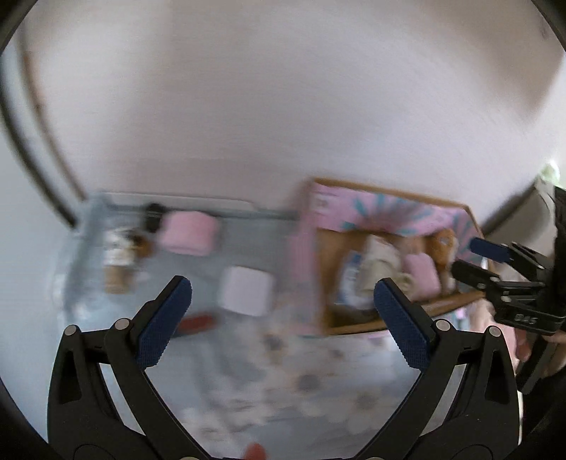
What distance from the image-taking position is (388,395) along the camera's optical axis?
217 millimetres

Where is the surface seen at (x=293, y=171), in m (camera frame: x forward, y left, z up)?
(0.258, -0.013, 0.075)

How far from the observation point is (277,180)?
269mm

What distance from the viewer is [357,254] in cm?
28.7

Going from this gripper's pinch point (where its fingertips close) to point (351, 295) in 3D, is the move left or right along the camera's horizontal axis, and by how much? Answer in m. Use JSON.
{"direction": "right", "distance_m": 0.085}

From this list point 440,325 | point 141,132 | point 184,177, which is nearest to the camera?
point 440,325

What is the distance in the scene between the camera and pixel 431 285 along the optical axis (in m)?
0.272

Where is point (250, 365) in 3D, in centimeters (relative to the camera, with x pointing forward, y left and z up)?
(22.9, 4.1, -16.7)

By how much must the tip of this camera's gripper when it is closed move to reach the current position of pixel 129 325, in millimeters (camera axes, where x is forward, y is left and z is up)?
(-67, 62, -3)

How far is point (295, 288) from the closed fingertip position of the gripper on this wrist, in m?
0.168

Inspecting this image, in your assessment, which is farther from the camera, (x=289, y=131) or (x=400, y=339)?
(x=289, y=131)

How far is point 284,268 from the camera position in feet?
0.998

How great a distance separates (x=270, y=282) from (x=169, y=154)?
216 millimetres

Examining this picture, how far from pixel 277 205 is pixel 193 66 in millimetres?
217

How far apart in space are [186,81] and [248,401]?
14.53 inches

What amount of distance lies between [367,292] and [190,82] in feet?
1.025

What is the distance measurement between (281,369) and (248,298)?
0.104 m

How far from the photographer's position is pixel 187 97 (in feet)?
0.573

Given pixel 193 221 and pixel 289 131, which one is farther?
pixel 193 221

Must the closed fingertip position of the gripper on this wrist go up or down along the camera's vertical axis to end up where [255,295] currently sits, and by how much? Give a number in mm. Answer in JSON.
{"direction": "down", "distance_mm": 49}

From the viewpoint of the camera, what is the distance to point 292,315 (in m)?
0.271

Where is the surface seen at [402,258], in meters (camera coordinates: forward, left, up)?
(0.306, -0.192, -0.043)

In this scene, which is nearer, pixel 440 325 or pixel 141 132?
pixel 440 325

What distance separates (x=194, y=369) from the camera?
21.1 cm

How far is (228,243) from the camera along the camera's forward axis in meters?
0.302

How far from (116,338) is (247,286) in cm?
22.5

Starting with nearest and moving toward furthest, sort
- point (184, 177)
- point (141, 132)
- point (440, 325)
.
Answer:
point (440, 325)
point (141, 132)
point (184, 177)
